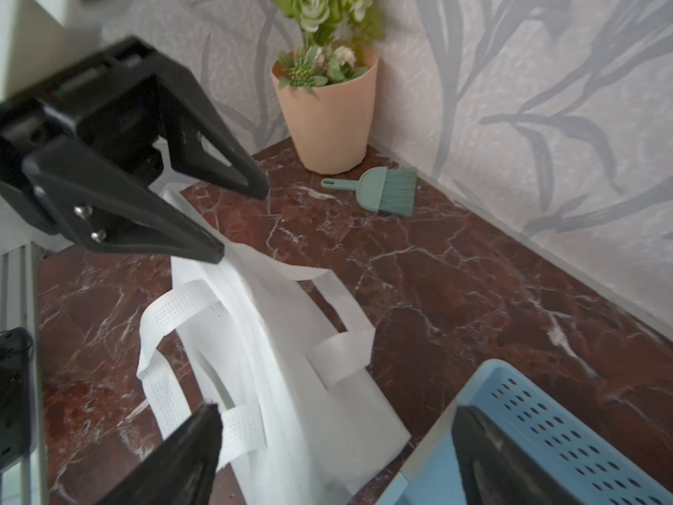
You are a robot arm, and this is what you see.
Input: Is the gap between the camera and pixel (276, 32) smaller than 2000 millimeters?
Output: Yes
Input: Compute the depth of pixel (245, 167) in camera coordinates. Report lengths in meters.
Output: 0.175 meters
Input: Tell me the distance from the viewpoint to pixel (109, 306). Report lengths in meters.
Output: 0.475 meters
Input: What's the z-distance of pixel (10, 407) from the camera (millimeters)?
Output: 378 millimeters
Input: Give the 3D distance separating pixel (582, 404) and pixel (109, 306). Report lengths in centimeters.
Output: 69.0 centimeters
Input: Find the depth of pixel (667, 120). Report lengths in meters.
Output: 0.310 meters
